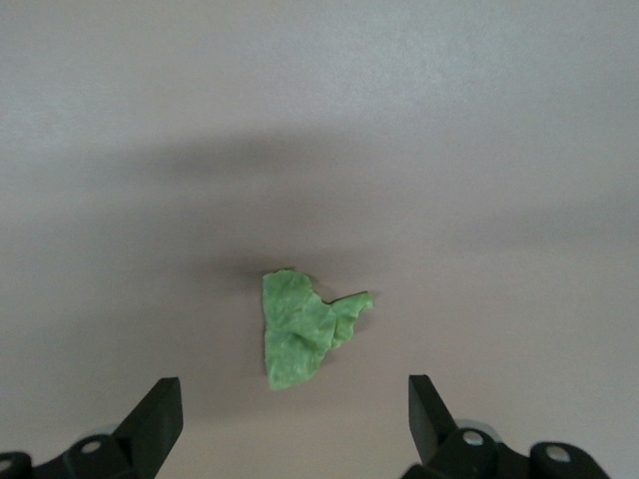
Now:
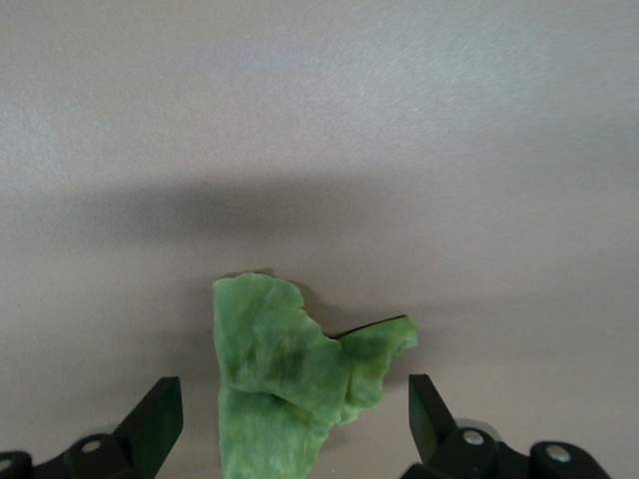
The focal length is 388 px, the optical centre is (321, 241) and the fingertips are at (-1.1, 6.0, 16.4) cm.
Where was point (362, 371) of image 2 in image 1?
[343, 321]
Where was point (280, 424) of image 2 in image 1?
[298, 349]
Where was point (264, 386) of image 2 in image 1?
[290, 329]
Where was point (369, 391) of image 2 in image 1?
[346, 331]
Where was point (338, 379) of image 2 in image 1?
[330, 325]
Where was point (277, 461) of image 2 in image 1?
[297, 367]
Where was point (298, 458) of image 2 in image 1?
[308, 366]
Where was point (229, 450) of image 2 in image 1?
[271, 363]
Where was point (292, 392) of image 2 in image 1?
[305, 332]
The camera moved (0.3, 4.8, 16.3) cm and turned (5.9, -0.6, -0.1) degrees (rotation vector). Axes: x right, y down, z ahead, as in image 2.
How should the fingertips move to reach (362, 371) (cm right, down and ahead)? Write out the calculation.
In image 1: (343, 321)
Lens distortion: small, but there's too little parallax to triangulate reliably
Estimated depth ≈ 19.7 cm
Right of the camera = (x - centre x) · depth / focal length = (362 - 321) · 19.7 / 388 = 2.1 cm
Down from the camera = (y - centre y) · depth / focal length = (371 - 241) · 19.7 / 388 = 6.6 cm
Offset = (right, down, depth) - fingertips = (2.1, 6.6, 19.7) - (-1.1, 6.0, 16.4) = (3.2, 0.6, 3.3) cm
If I closed now, would that point be between the fingertips? no
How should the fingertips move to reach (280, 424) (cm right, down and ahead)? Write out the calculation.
In image 1: (298, 349)
Lens distortion: small
With the camera's turn undone = (298, 349) rotated by (-5.9, 0.6, 0.1) degrees = (301, 393)
Parallax in y = 393 - 424 = -31 px
Pixels from centre = 393 - 241 = 152 px
Depth = (focal length · move down - pixels from centre · move ahead) / parallax = (388 · 4.8 - 152 · 16.3) / (-31) = (1862.4 - 2477.6) / (-31) = -615.2 / (-31) = 19.8 cm
Right of the camera ≈ -2.2 cm
Down from the camera ≈ 9.5 cm
Offset = (right, down, depth) - fingertips = (-2.2, 9.5, 19.8) - (-1.1, 6.0, 16.4) = (-1.1, 3.5, 3.4) cm
If I closed now, would that point be between the fingertips? no
